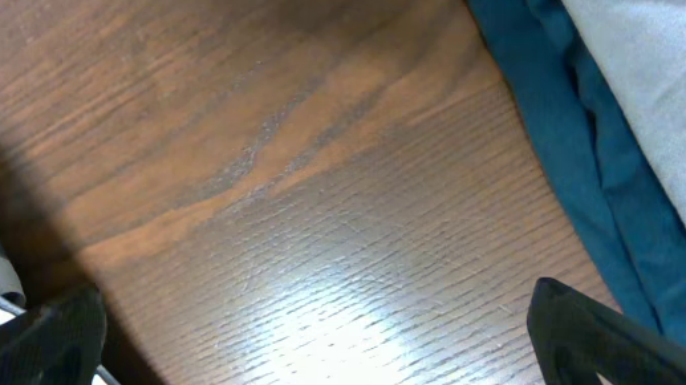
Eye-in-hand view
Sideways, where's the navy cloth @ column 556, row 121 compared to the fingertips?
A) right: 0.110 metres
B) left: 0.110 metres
A) right: 0.110 metres
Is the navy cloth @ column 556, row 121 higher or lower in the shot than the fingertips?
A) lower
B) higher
B) higher
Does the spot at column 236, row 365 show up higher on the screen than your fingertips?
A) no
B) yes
A) no
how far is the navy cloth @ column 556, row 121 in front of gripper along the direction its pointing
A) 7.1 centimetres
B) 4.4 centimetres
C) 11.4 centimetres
C) 11.4 centimetres
